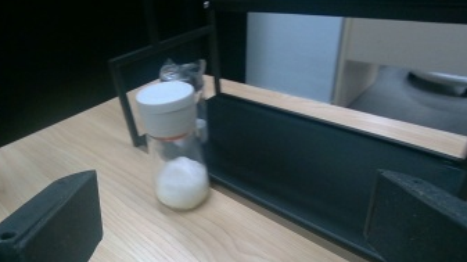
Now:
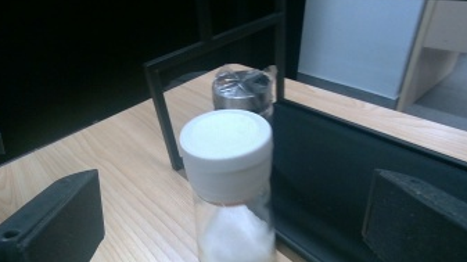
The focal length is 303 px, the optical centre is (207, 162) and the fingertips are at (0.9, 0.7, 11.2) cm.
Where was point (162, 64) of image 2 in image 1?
[123, 60]
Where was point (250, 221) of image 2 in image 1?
[190, 164]
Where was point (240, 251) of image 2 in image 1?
[183, 183]
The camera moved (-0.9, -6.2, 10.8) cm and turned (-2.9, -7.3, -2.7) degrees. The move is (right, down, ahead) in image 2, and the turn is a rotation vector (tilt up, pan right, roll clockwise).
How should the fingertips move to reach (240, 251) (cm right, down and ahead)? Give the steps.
Same point in image 1: (183, 183)
Lens distortion: small
Without the rotation = (183, 183) rotated by (2.9, 7.3, 2.7) degrees = (221, 167)
Disparity in y = 167 − 251 = -84 px
Pixels from centre = 167 − 162 = 5 px
Depth = (focal length × move down − pixels from centre × move ahead) ÷ disparity = (303 × (-6.2) − 5 × 10.8) ÷ (-84) = (-1878.6 − 54) ÷ (-84) = -1932.6 ÷ (-84) = 23.0 cm
Right of the camera = (x − centre x) × depth ÷ focal length = (240 − 207) × 23.0 ÷ 303 = 2.5 cm
Down from the camera = (y − centre y) × depth ÷ focal length = (251 − 162) × 23.0 ÷ 303 = 6.8 cm
From the fingertips = (right, down, depth) − fingertips = (2.5, 6.8, 23.0) − (0.9, 0.7, 11.2) = (1.6, 6.1, 11.8) cm
Would closing now pinch that exact spot? no
